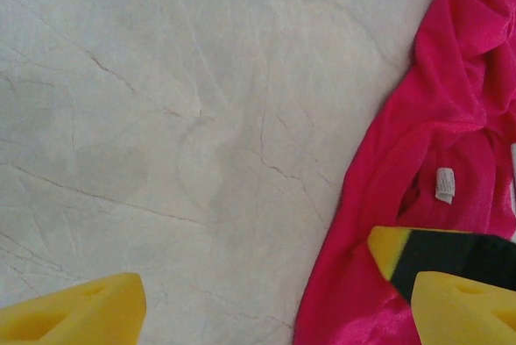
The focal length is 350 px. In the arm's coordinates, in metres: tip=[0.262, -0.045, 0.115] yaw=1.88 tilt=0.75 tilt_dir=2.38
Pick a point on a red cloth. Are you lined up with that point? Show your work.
Red cloth: pixel (456, 114)
Going straight down, the gripper lands at: (151, 214)
Offset right in the picture ≈ 0.223 m
Offset up in the picture ≈ 0.047 m
Picture right, in the arm's axes = (cos(yaw), sin(yaw)) = (cos(1.88), sin(1.88)) = (-0.304, 0.953)
Picture up, in the arm's axes = (-sin(yaw), cos(yaw)) = (-0.953, -0.304)
Move = offset right × picture right + offset up × picture up = 0.223 × (-0.304, 0.953) + 0.047 × (-0.953, -0.304) = (-0.113, 0.198) m
Goal = tip + move = (0.262, -0.045) + (-0.113, 0.198) = (0.149, 0.153) m
Distance to move = √((-0.113)² + 0.198²) = 0.228 m
Lined up (within 0.02 m)? 0.228 ≥ 0.02, so no
